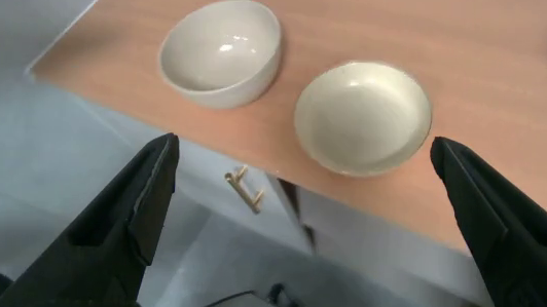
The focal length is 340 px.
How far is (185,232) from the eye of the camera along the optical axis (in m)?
1.092

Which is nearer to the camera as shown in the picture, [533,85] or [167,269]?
[533,85]

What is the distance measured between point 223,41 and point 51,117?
374mm

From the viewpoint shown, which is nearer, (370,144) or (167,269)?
(370,144)

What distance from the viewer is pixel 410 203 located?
320 mm

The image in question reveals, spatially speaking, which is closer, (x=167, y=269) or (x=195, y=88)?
(x=195, y=88)

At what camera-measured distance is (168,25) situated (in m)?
0.577

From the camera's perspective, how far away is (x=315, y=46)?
0.470 metres

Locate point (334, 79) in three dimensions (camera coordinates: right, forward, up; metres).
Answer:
(0.077, 0.422, 0.093)

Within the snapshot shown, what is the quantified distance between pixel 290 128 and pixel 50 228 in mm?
588

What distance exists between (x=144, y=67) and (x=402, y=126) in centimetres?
39.0

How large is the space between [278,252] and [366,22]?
80.5 cm

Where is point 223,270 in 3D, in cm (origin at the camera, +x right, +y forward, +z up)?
(-16.4, 111.9, -38.7)

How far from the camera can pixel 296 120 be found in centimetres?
39.3

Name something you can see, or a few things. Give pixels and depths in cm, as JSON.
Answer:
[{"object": "bowl", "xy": [221, 52], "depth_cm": 47.0}]

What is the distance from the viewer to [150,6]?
62.5 cm

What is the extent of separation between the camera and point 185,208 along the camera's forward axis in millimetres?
1048

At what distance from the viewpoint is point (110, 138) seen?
73.9 centimetres
